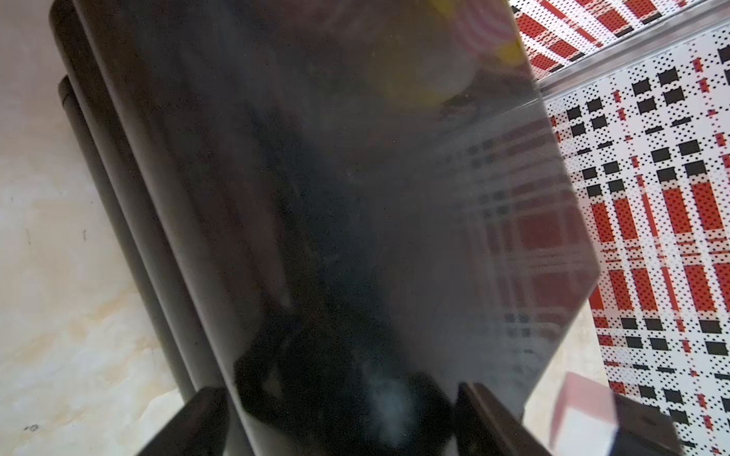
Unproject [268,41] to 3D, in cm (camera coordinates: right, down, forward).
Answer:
(-2.7, -5.0, 9.4)

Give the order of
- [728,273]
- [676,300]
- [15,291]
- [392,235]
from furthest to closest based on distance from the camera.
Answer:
[676,300]
[728,273]
[15,291]
[392,235]

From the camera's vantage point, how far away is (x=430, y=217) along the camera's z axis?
119 millimetres

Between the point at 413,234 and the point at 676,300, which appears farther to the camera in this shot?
the point at 676,300

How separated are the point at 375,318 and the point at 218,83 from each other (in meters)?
0.070

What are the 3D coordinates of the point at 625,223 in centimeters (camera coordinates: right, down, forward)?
(44.4, -0.9, 63.6)

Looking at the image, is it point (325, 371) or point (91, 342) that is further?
point (91, 342)

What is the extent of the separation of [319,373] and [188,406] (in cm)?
3.3

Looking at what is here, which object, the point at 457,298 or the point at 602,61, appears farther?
the point at 602,61

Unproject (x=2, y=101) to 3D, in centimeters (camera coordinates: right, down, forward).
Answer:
(-20.5, -6.7, 17.6)

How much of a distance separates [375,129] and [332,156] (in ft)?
0.069

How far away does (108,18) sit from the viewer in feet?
0.282

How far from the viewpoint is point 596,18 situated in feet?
1.656

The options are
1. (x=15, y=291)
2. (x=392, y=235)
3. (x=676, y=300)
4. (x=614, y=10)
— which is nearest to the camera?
(x=392, y=235)

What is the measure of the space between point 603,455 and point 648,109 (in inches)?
23.91

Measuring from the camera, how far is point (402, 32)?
0.427ft

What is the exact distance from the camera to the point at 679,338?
0.611m

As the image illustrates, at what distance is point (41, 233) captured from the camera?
0.180 metres

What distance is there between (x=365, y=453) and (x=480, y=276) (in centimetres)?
6.8

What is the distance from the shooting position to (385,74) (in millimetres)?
120

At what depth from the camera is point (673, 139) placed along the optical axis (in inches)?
22.61

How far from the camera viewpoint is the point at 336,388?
0.275 ft

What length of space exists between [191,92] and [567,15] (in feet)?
1.880
